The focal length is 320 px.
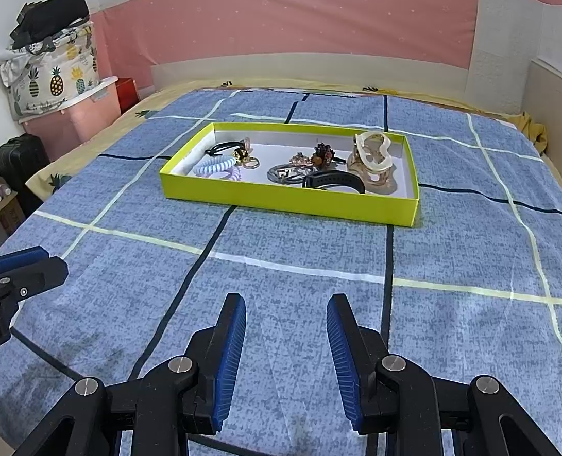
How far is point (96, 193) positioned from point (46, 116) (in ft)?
4.137

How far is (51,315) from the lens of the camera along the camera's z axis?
0.735ft

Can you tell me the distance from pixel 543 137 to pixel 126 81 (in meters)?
2.091

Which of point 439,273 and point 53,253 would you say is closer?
point 439,273

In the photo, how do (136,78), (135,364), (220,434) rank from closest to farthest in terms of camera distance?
1. (220,434)
2. (135,364)
3. (136,78)

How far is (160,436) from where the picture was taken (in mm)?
53

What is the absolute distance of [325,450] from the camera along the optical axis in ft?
0.493

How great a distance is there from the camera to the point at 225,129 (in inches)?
17.49

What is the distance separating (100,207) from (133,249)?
0.111 meters

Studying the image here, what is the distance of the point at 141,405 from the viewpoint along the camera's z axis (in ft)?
0.203

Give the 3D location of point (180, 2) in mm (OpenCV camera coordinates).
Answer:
(-547, -1208, 1324)

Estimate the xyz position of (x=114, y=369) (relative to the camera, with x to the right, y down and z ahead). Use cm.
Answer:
(-12.1, 10.3, 19.1)

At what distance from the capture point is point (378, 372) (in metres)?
0.075

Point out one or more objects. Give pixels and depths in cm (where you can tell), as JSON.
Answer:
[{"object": "black band", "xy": [334, 182]}, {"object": "black suitcase", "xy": [20, 159], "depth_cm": 109.0}, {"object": "yellow-green tray", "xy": [287, 195], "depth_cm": 30.8}, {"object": "pale blue coil hair tie", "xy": [213, 166]}]

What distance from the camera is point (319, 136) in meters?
0.417

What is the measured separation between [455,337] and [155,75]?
198.9cm

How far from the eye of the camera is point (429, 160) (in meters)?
0.396
